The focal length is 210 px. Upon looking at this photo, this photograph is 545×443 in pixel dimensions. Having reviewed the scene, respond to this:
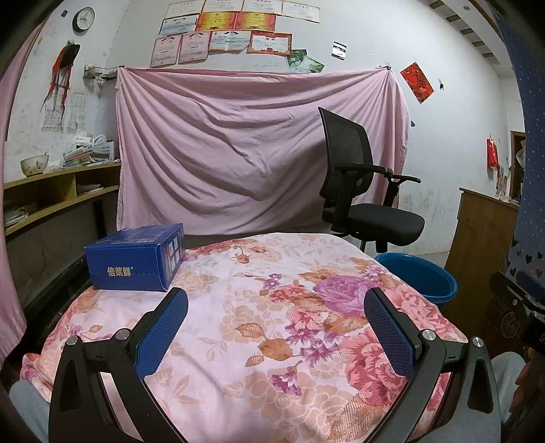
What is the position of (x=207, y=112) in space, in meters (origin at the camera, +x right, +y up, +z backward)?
(-0.376, 0.667, -1.018)

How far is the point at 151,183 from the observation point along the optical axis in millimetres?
1039

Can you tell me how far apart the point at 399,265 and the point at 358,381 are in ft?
1.782

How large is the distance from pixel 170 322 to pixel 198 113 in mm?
1223

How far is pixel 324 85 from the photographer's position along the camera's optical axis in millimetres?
1068

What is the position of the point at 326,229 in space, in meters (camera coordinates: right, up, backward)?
(0.355, 0.006, -1.387)

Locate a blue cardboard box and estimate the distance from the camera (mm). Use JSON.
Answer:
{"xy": [135, 261], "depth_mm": 252}

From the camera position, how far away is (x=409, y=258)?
0.573 metres

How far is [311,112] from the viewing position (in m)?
1.126

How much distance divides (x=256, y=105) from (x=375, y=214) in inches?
34.85

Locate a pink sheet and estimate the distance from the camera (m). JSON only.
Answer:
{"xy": [252, 150], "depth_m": 1.138}

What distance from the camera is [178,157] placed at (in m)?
1.050

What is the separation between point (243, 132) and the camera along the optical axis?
1099 mm

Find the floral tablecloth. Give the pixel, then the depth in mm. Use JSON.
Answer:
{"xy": [273, 307], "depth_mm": 264}

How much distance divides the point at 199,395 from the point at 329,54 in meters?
1.681

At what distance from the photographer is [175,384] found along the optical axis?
13.9 centimetres

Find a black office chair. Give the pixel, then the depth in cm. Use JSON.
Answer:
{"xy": [381, 220], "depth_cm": 75.2}

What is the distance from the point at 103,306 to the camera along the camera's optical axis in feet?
0.681

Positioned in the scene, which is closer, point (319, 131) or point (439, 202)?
point (319, 131)

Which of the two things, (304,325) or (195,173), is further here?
(195,173)

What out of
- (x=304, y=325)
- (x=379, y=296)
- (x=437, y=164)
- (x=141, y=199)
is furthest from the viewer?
(x=437, y=164)
